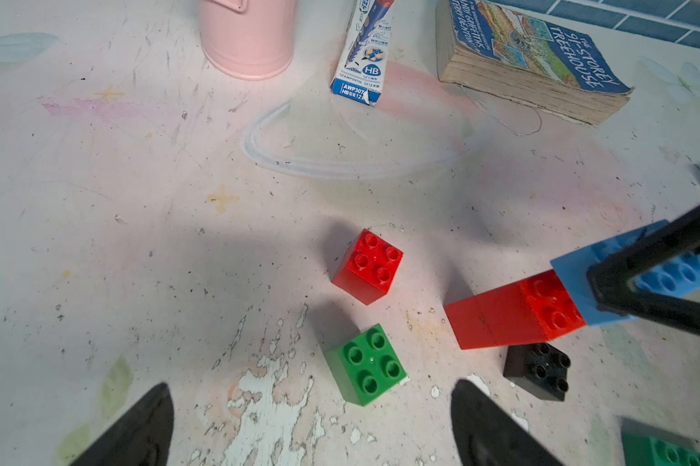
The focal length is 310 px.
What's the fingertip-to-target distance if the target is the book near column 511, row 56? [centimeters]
38.2cm
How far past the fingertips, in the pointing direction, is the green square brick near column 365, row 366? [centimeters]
6.0cm
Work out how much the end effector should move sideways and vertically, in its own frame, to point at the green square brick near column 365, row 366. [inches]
1.2in right; 2.7in down
